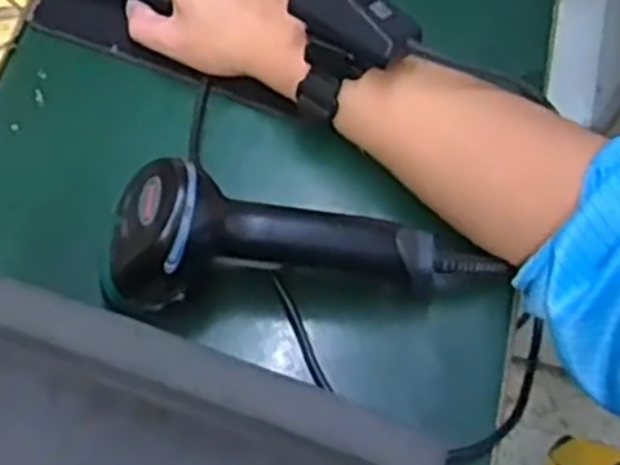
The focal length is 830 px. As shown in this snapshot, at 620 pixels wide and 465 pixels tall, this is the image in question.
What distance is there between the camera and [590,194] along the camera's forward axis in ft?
1.263

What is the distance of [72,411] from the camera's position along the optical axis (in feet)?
1.047

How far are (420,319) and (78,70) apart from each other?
0.262 metres

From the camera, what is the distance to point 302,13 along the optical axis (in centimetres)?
45.3

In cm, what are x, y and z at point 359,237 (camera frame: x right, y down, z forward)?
(2.5, 0.2, 42.4)

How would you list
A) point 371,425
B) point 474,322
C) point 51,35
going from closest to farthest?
point 371,425
point 474,322
point 51,35

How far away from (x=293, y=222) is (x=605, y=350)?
0.160 m

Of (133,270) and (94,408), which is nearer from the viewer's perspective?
(94,408)

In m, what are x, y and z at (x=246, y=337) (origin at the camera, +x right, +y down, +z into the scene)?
(-0.035, 0.058, 0.457)

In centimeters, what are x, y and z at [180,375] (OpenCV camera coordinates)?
(-4.8, 5.3, 30.3)

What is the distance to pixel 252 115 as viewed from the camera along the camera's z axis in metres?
0.515

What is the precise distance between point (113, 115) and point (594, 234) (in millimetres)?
290

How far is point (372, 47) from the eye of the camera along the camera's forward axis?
0.433 m

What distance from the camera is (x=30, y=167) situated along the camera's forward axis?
487mm

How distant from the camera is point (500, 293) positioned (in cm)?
45.9

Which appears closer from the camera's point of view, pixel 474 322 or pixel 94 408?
pixel 94 408

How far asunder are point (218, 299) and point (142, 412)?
14.1cm

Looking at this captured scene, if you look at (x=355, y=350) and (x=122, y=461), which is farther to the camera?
(x=355, y=350)

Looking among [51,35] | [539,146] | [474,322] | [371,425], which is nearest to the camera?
[371,425]

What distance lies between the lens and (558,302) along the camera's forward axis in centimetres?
38.4

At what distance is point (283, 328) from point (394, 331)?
61 millimetres

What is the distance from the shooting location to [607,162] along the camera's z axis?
39.2 centimetres

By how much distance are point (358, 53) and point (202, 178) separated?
11.1cm
